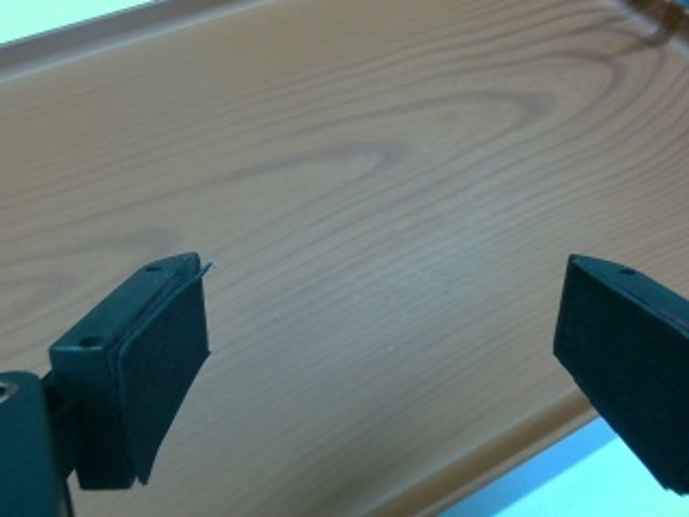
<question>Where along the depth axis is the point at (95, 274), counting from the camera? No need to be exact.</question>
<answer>roughly 169 millimetres</answer>
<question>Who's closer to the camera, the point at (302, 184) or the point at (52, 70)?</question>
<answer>the point at (302, 184)</answer>
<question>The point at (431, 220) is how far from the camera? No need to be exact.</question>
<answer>roughly 180 millimetres</answer>
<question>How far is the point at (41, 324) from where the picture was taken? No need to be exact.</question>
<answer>roughly 158 millimetres</answer>
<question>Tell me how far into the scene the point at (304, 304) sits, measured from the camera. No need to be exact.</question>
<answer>roughly 162 millimetres</answer>
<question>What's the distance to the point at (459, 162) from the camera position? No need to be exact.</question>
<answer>roughly 195 millimetres</answer>
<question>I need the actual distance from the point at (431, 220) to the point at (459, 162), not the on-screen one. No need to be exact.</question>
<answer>roughly 33 millimetres</answer>
